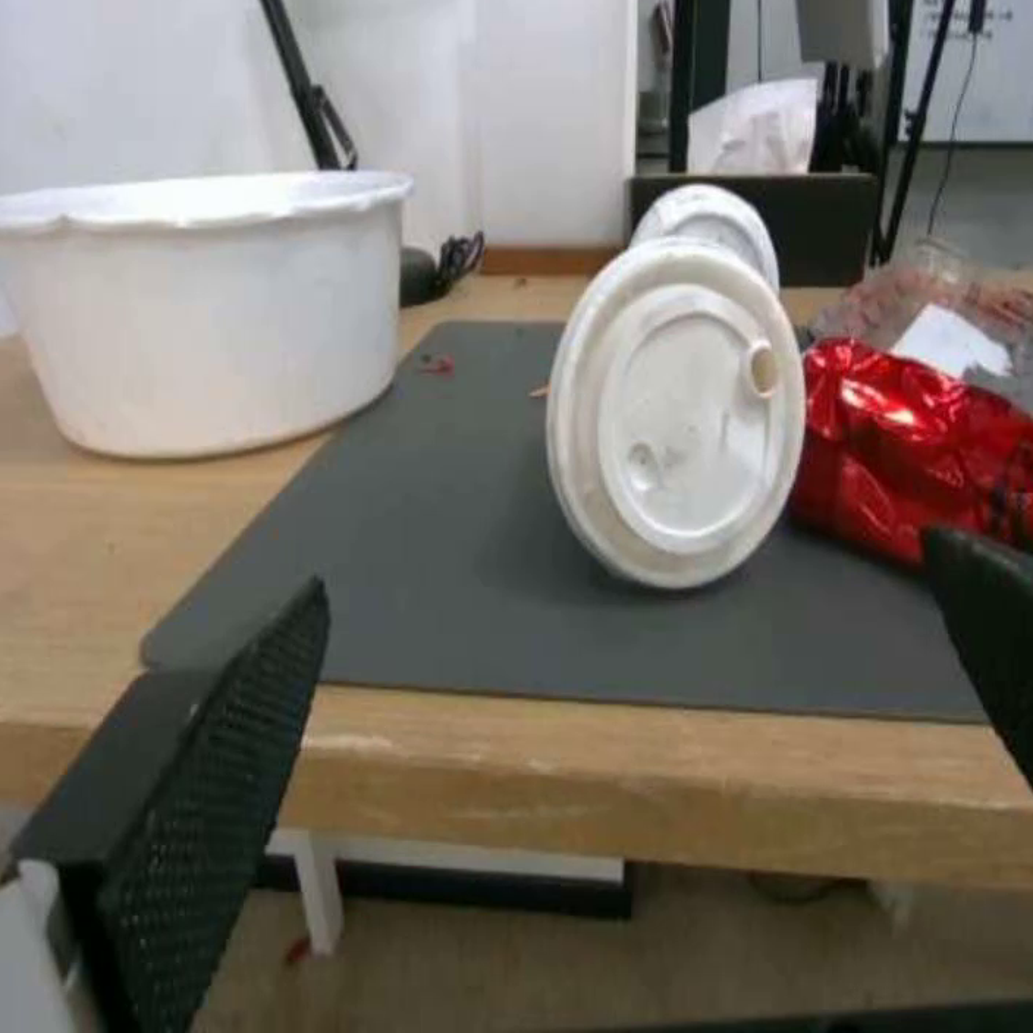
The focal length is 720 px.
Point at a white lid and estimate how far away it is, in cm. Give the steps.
Location: (675, 404)
Opposite edges: (550, 395), (801, 431)
Size in pixels = √((801 - 550)² + (431 - 395)²) = 254 px
True size ≈ 8.6 cm
Distance from the camera = focal length × true size / size in pixels = 720 × 8.6 / 254 = 24.4 cm
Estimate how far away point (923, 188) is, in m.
2.615
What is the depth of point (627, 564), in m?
0.241
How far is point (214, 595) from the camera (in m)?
0.264
